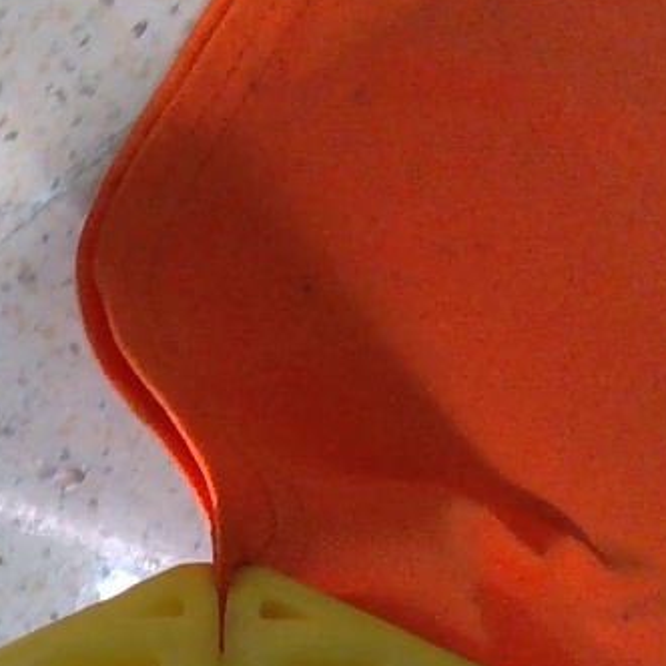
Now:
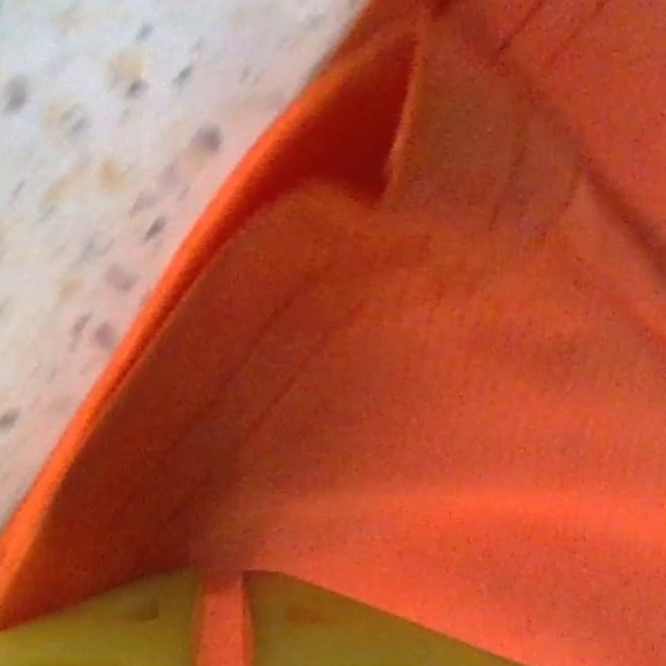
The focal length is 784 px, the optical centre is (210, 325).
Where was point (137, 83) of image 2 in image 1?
out of view
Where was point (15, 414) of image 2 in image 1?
[16, 134]
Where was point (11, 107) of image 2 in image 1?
out of view
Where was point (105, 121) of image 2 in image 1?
out of view
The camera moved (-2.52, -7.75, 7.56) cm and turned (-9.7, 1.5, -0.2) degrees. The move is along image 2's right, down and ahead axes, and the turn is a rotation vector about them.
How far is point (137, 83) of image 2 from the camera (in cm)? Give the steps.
Match in image 1: out of view, so can't triangulate
Depth by eye ~ 7.0 cm
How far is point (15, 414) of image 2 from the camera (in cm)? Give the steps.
Match in image 1: (16, 134)
Lens distortion: small
Without the rotation = (16, 134) rotated by (9.7, -1.5, 0.2) degrees = (-17, -17)
Parallax in y = -17 - 414 = -431 px
Pixels from centre = -17 - 325 = -342 px
Depth = (focal length * move down - pixels from centre * move ahead) / parallax = (784 * (-7.75) - (-342) * 7.56) / (-431) = (-6076 - (-2585.52)) / (-431) = -3490.48 / (-431) = 8.1 cm
